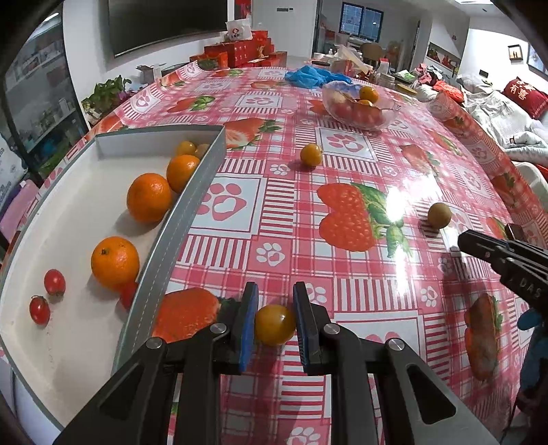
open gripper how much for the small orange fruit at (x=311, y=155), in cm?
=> 2.3 cm.
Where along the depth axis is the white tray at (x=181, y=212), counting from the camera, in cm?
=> 13.3 cm.
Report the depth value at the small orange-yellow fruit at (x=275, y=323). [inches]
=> 4.0 in.
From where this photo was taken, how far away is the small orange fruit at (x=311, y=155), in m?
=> 0.196 m.
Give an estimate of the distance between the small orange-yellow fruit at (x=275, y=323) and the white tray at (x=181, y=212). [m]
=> 0.094 m.
